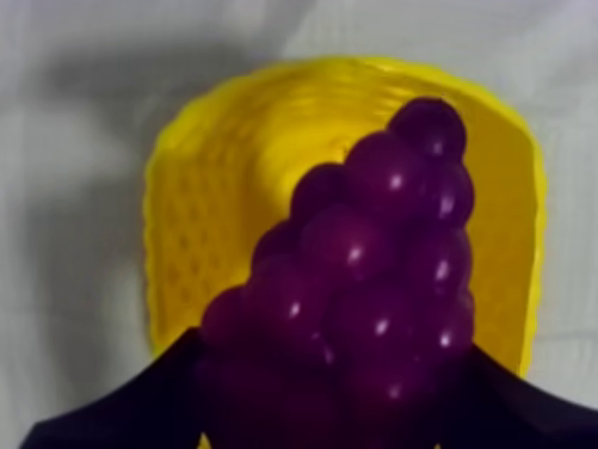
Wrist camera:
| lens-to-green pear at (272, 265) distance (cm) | Green pear not found. |
